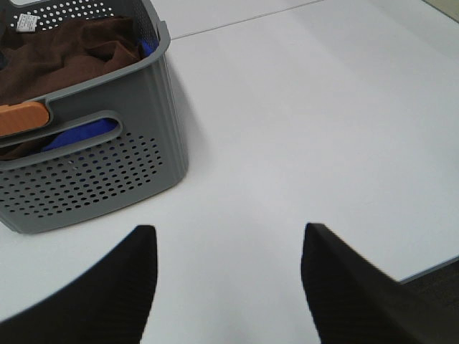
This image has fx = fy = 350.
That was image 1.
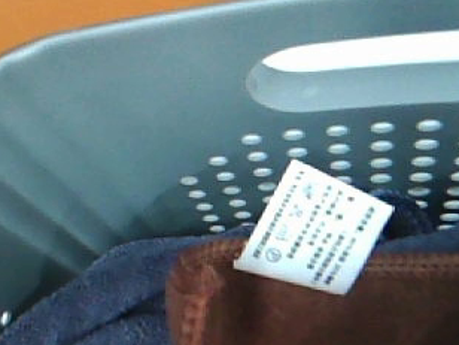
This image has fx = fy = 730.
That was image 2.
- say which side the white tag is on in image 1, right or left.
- Left
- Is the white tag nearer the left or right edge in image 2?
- Right
